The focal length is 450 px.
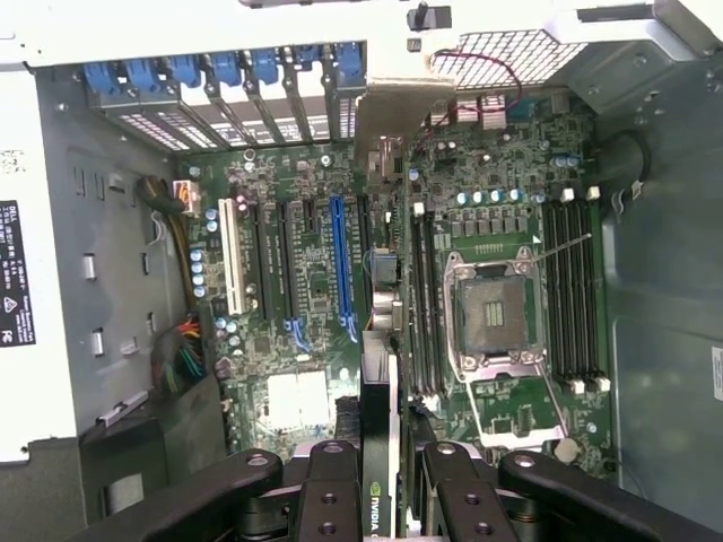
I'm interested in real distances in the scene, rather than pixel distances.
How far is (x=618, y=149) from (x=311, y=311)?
0.836 feet

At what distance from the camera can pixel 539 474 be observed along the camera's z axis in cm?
9.3

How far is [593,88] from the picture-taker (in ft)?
0.910

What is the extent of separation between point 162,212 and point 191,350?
9.7 centimetres

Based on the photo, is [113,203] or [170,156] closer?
[113,203]

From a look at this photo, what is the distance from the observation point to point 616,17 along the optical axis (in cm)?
21.0

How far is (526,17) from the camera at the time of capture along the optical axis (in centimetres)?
19.2

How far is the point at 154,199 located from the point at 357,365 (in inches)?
7.30

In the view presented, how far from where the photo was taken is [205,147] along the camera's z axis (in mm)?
326

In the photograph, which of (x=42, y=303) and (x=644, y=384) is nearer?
(x=42, y=303)

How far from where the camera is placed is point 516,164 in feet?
1.133

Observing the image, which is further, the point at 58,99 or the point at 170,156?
the point at 170,156

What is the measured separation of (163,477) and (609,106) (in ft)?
1.134

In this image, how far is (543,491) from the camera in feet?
0.297

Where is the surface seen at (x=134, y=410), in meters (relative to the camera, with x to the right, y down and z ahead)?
(-0.124, 0.074, 0.242)

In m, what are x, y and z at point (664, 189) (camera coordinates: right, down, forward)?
(0.190, -0.054, 0.275)

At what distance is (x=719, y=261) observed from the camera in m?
0.236
